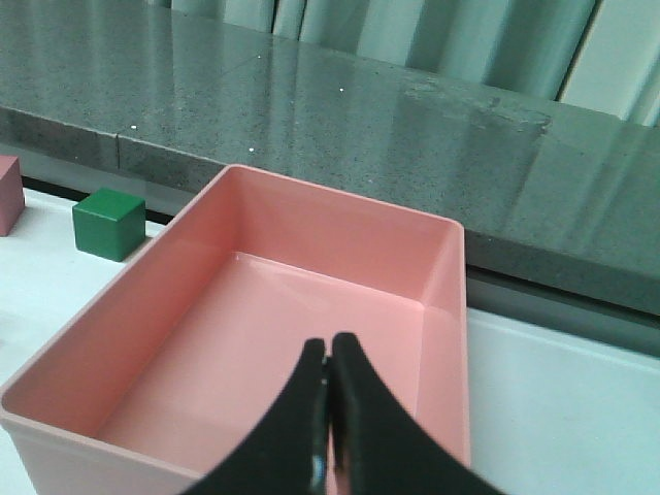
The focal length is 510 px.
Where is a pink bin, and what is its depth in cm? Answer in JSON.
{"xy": [145, 391], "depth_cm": 38.4}
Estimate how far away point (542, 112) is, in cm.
94.6
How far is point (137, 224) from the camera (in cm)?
52.4
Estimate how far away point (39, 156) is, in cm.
56.8
